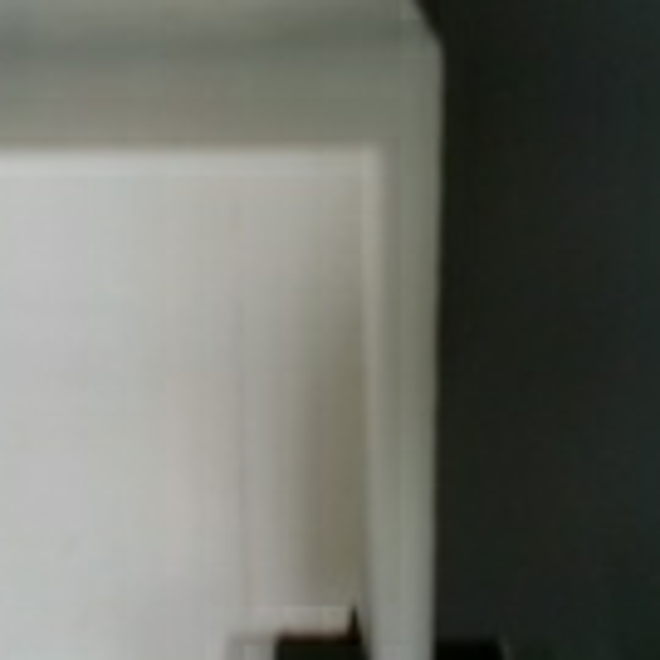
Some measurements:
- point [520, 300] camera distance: 19 centimetres
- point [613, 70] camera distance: 18 centimetres
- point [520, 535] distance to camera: 20 centimetres
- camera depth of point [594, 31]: 17 centimetres
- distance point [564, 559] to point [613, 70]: 7 centimetres
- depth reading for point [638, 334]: 19 centimetres
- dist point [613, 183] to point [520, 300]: 3 centimetres
